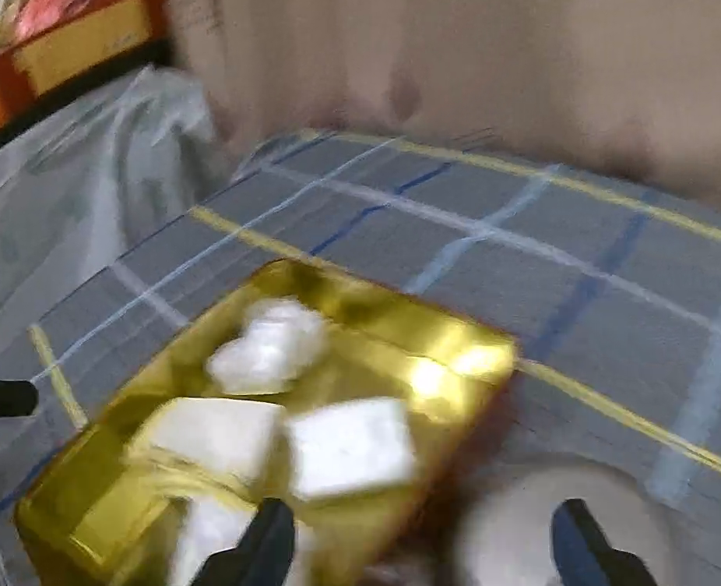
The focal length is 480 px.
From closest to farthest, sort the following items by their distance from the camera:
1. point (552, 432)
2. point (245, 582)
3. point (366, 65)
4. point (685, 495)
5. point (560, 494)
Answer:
point (245, 582) < point (560, 494) < point (685, 495) < point (552, 432) < point (366, 65)

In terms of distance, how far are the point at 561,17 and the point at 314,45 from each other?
33.6cm

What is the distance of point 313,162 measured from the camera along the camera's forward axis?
1.844 feet

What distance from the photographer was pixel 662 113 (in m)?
0.335

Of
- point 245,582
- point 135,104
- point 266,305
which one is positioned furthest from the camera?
point 135,104

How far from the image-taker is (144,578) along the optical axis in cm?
20.0

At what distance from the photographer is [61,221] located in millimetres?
759

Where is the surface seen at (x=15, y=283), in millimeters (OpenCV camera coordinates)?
(-640, -52, 723)

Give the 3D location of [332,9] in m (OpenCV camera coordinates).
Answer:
(-0.046, -0.368, 0.543)

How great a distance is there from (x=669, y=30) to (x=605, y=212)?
0.178 metres

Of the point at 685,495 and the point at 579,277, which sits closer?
the point at 685,495

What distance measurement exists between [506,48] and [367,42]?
19.8 centimetres

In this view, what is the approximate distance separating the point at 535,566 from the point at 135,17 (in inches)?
39.28

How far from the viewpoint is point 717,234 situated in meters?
0.322

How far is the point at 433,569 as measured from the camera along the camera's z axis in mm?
173

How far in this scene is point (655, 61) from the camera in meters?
0.316

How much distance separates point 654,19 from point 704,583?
1.315 ft

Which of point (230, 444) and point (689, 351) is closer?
point (230, 444)

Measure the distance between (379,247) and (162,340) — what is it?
18.7 cm

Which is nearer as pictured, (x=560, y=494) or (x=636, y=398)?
(x=560, y=494)

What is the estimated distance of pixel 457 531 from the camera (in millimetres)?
165

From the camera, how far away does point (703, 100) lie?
0.989 ft

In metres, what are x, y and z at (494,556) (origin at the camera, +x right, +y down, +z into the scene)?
(0.047, 0.093, 0.147)
